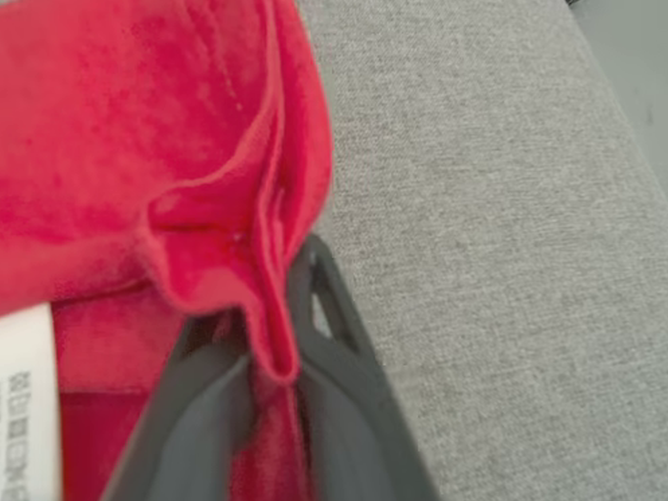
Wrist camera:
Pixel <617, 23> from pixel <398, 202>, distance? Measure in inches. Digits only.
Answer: 29.0
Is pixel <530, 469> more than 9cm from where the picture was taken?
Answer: yes
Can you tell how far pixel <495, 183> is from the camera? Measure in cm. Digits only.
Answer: 20.5
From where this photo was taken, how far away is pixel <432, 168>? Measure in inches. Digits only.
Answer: 7.8
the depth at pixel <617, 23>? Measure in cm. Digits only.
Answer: 80.5
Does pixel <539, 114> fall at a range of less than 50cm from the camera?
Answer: yes
